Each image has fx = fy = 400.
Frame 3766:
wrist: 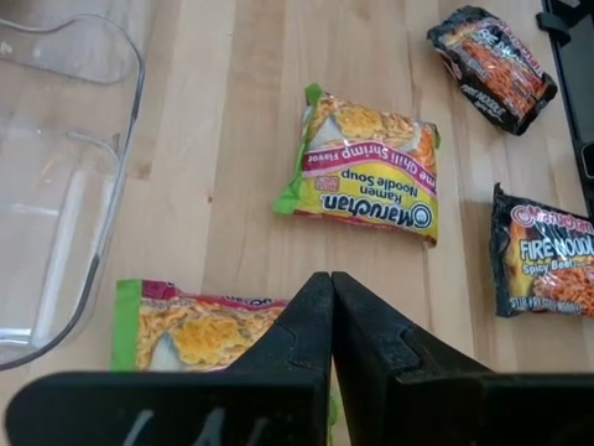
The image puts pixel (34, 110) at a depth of 10.9 in.
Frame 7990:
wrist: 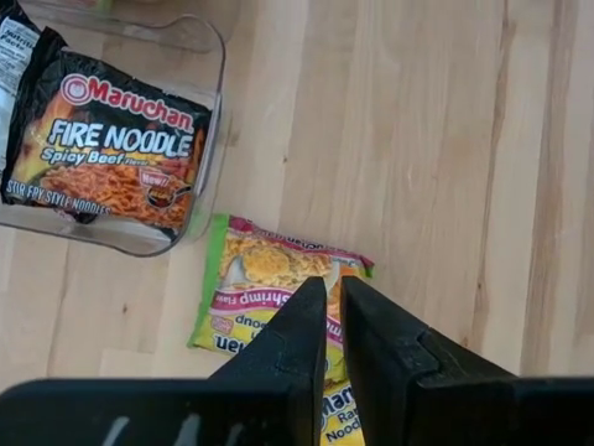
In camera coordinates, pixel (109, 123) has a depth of 12.0 in.
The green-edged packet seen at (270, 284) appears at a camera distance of 13.0 in.
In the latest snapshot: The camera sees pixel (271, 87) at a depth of 14.7 in.
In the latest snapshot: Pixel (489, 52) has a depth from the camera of 15.0 in.
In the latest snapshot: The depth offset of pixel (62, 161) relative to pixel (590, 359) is -2.5 in.
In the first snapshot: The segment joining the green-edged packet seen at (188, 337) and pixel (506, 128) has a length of 15.1 in.
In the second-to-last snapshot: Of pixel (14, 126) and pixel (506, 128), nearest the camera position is pixel (14, 126).
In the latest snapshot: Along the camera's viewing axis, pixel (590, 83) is 14.9 in out.
